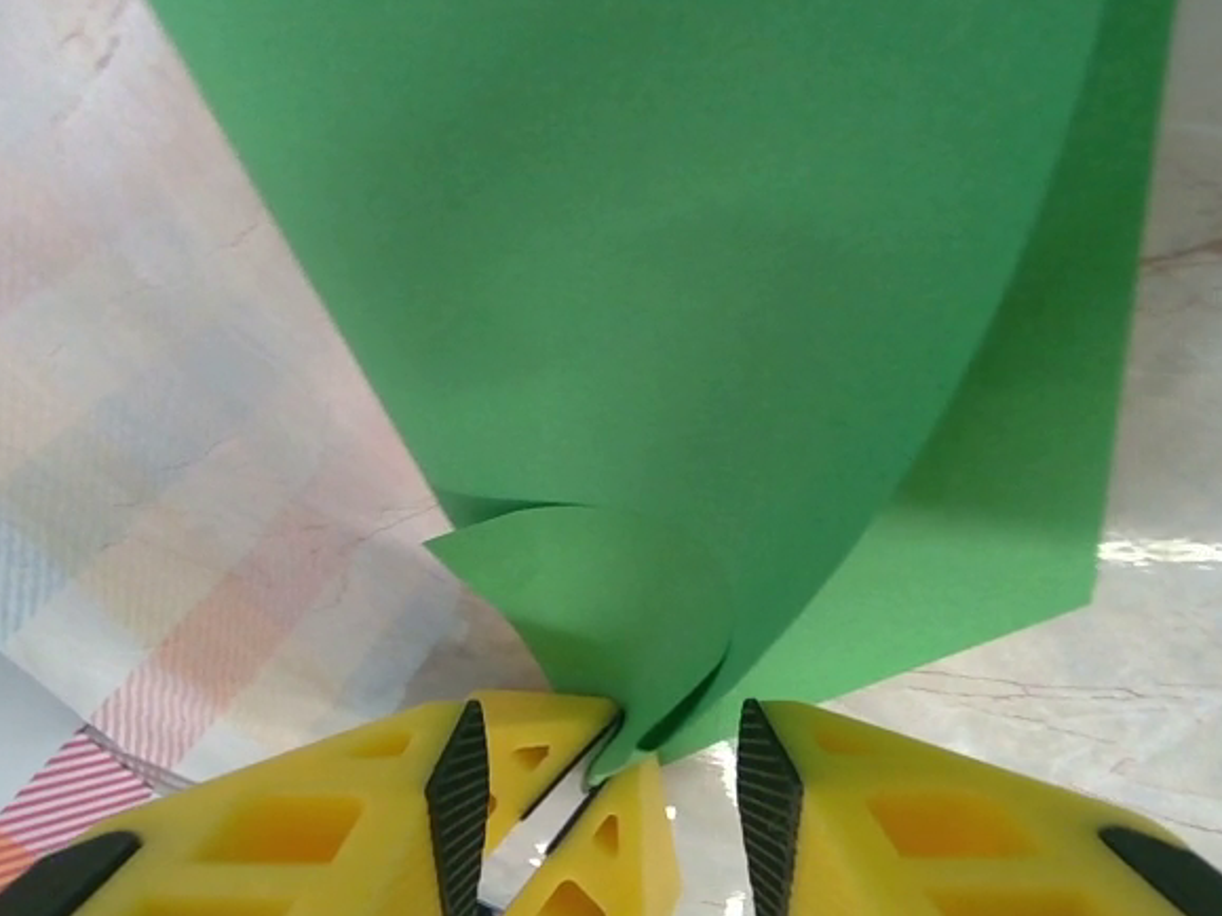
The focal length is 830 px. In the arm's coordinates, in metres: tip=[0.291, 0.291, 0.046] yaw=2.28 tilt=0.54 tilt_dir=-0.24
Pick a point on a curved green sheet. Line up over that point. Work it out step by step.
Curved green sheet: at (693, 300)
Going straight down, the gripper lands at: (718, 524)
Offset right in the image ≈ -0.006 m
Offset up in the image ≈ 0.036 m
Image right, in the arm's axes = (cos(yaw), sin(yaw)) = (cos(2.28), sin(2.28)) = (-0.651, 0.759)
Image up, in the arm's axes = (-sin(yaw), cos(yaw)) = (-0.759, -0.651)
Move = offset right · image right + offset up · image up = -0.006 · (-0.651, 0.759) + 0.036 · (-0.759, -0.651) = (-0.023, -0.028) m
Goal = tip + move = (0.291, 0.291) + (-0.023, -0.028) = (0.268, 0.263) m
Distance to move = √((-0.023)² + (-0.028)²) = 0.036 m
Lined up already (within 0.02 m)? 0.036 ≥ 0.02, so no
